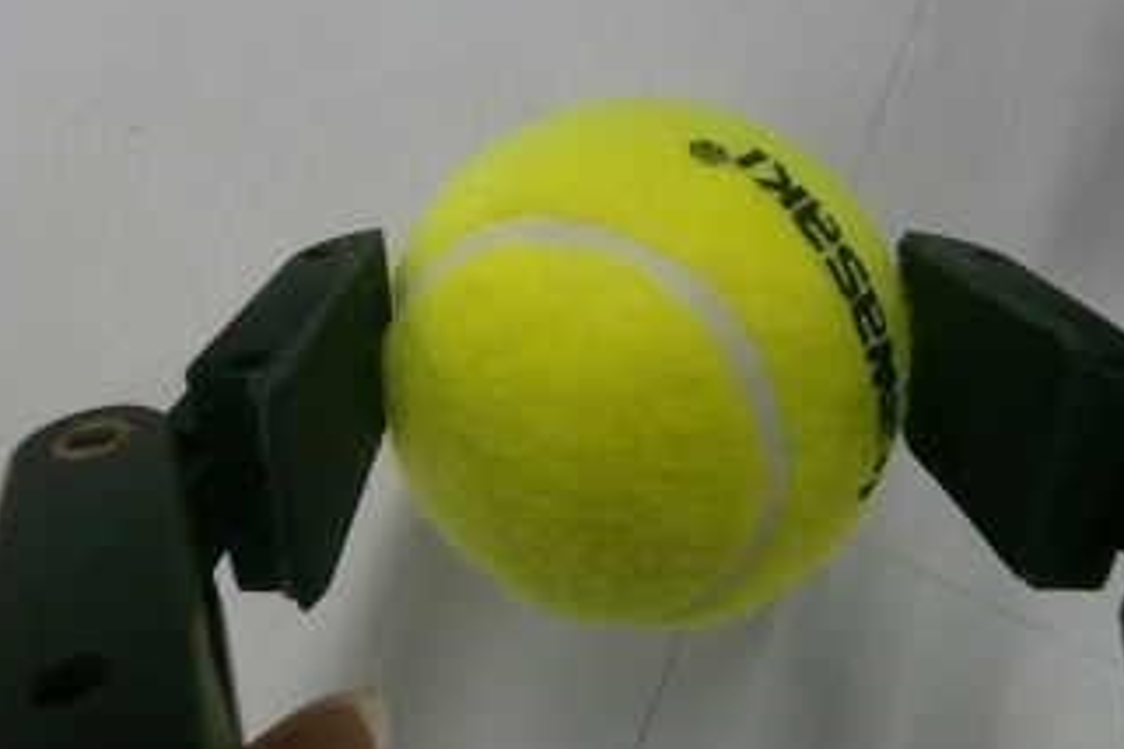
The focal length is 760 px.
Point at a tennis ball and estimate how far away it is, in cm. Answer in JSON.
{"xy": [646, 341], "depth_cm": 8.2}
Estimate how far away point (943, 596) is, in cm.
14.9
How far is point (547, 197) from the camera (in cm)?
8.9
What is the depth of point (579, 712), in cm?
13.4
